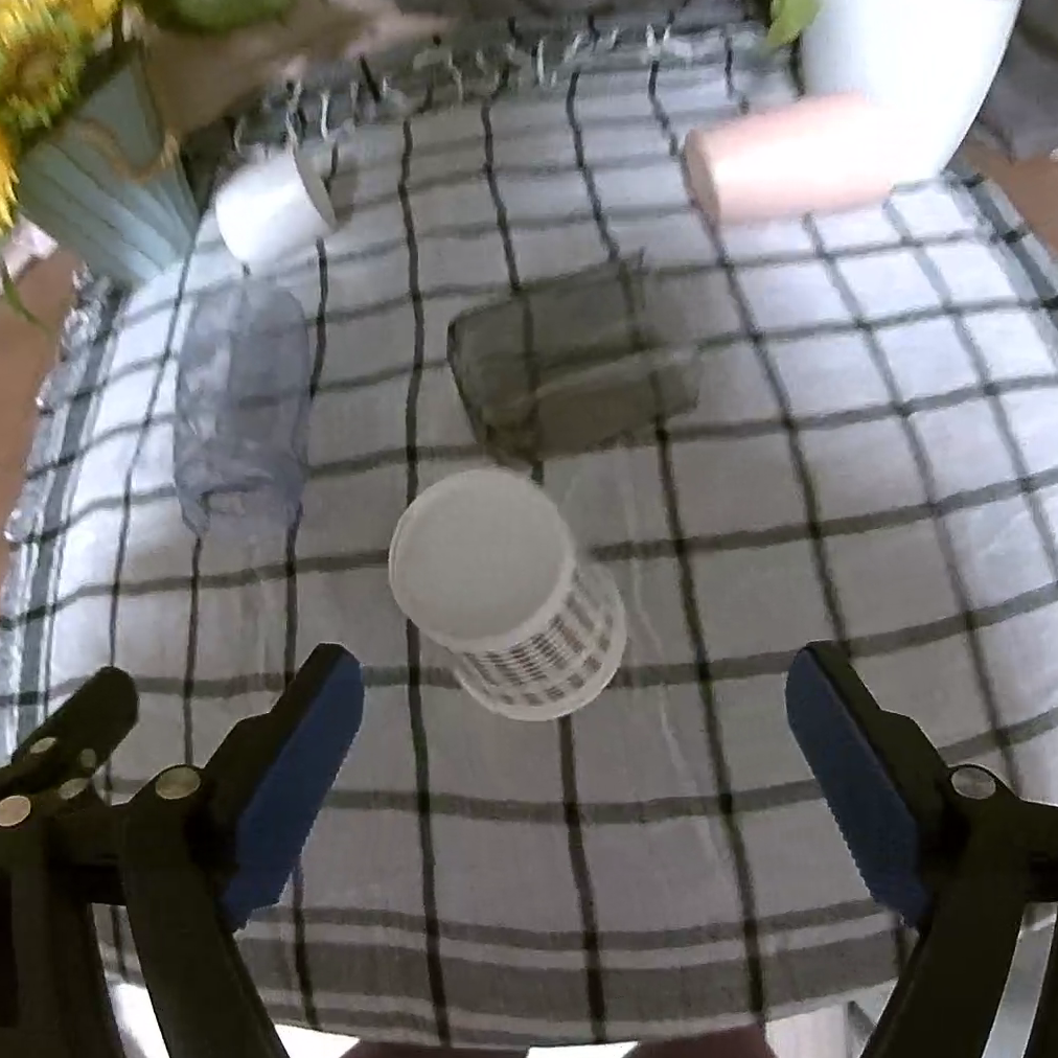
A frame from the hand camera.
(1) How wide do my fingers need to spread to hold the white cup at (490, 573) (inches)? Just the number.
Solution: 1.8
(2) Give the 3D distance separating the white cup at (490, 573) and the white plant pot at (909, 40). (in inches) Just the number.
Solution: 13.8
(3) Estimate the distance between the camera and the white cup at (490, 573). (in inches) Just the number.
Solution: 6.9
